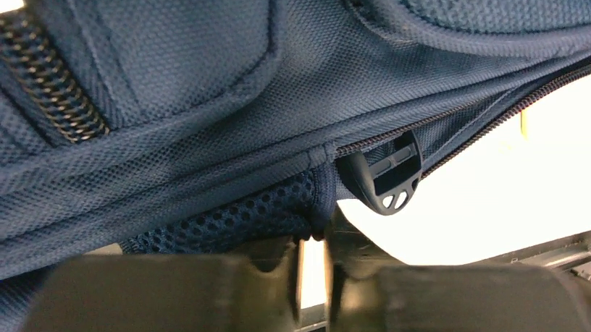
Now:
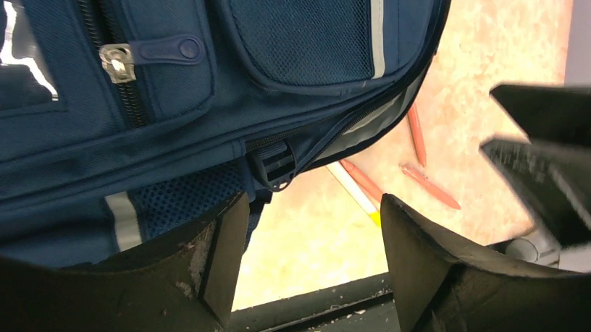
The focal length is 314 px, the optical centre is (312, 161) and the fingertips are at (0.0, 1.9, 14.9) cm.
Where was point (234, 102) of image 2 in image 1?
[319, 66]
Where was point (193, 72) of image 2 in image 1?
out of view
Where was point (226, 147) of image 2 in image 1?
[297, 158]
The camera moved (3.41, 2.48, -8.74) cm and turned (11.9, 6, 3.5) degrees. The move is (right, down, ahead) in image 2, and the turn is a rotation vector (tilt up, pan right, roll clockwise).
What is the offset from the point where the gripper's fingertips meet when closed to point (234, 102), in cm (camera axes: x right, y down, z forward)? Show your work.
Match in image 1: (319, 66)
Lens distortion: small
Corrected for the turn = (319, 66) rotated by (-11.9, -6, -3.5) degrees = (283, 134)
Parallax in x = 283 - 234 = 49 px
Pixels from centre = 283 - 312 = -29 px
Depth = (focal length * move right - pixels from centre * move ahead) / parallax = (314 * 3.41 - (-29) * (-8.74)) / 49 = (1070.74 - 253.46) / 49 = 817.28 / 49 = 16.7 cm
Right of the camera = (x - centre x) * depth / focal length = (234 - 312) * 16.7 / 314 = -4.1 cm
Down from the camera = (y - centre y) * depth / focal length = (102 - 161) * 16.7 / 314 = -3.1 cm
Offset = (right, down, depth) - fingertips = (-4.1, -3.1, 16.7) - (0.0, 1.9, 14.9) = (-4.1, -5.0, 1.8) cm
Would the fingertips close on that exact spot? no
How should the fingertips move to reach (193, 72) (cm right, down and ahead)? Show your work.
Match in image 1: out of view, so can't triangulate
Estimated depth: about 14.3 cm
Right of the camera = (x - centre x) * depth / focal length = (193 - 312) * 14.3 / 314 = -5.4 cm
Down from the camera = (y - centre y) * depth / focal length = (72 - 161) * 14.3 / 314 = -4.1 cm
Offset = (right, down, depth) - fingertips = (-5.4, -4.1, 14.3) - (0.0, 1.9, 14.9) = (-5.4, -6.0, -0.6) cm
Would the fingertips close on that exact spot? no
